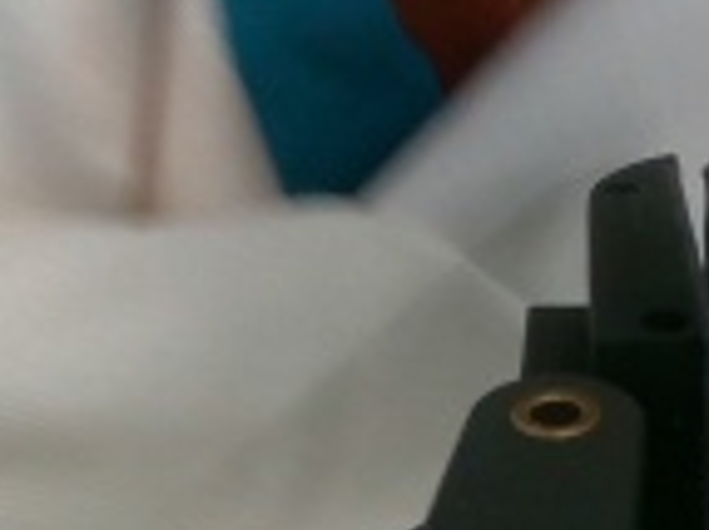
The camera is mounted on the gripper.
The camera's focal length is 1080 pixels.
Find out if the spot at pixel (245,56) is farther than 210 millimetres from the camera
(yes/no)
no

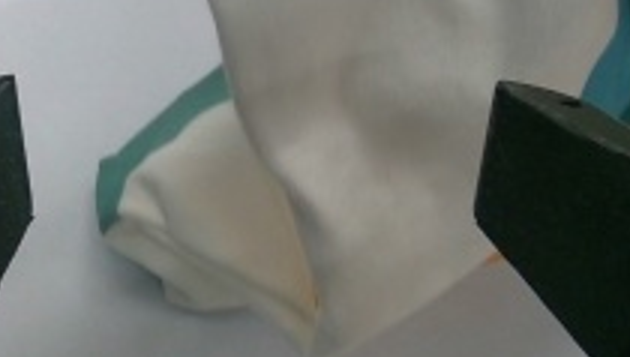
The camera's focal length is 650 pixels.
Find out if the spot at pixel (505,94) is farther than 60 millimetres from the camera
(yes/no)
yes

